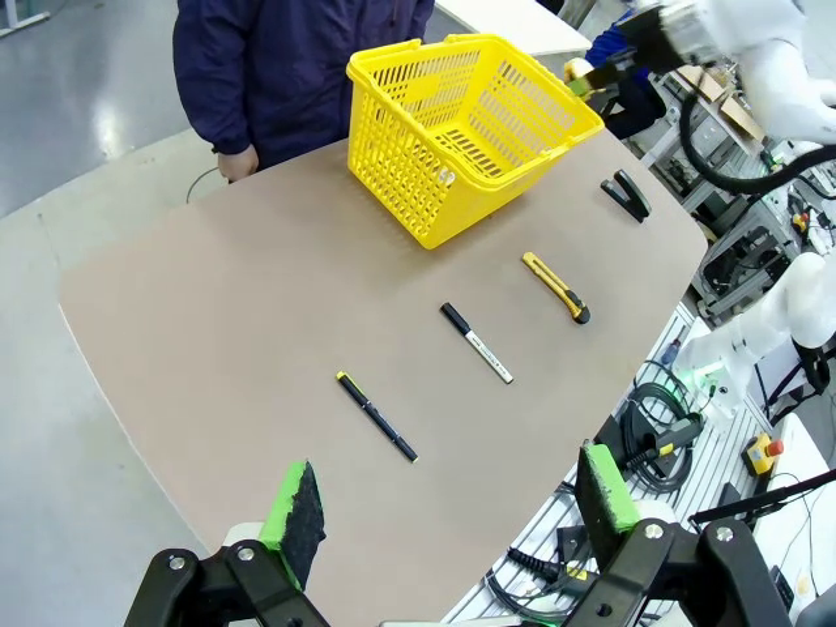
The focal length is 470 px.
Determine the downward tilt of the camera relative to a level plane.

55 deg

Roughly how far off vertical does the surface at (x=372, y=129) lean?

8 deg

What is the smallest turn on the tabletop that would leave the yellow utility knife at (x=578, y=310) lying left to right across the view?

49 deg

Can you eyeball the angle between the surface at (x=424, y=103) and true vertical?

6 deg

